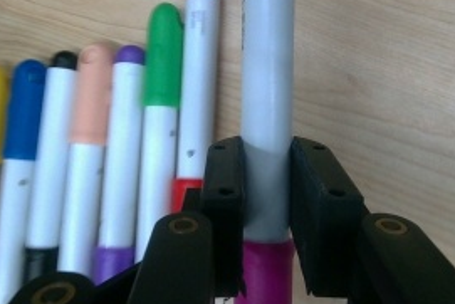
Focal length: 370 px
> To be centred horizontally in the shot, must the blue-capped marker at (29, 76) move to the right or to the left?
Right
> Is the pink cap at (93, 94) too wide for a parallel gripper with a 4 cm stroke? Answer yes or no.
No
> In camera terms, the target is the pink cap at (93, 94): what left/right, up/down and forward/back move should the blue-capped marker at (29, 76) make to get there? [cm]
Right: 3.1 cm; down: 0.9 cm; back: 0.5 cm
